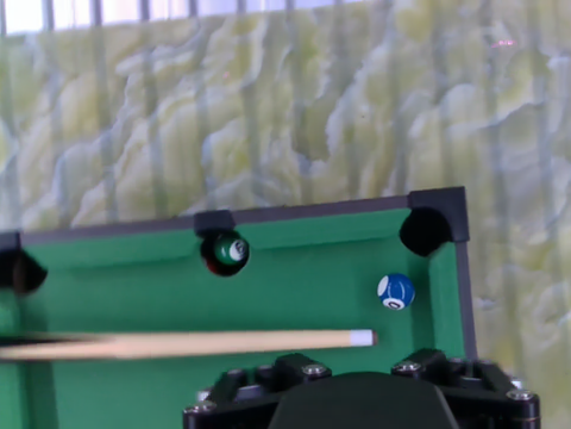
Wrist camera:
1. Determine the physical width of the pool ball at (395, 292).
That'd be about 2.6 cm.
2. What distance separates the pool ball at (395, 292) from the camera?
36.9 cm, roughly.
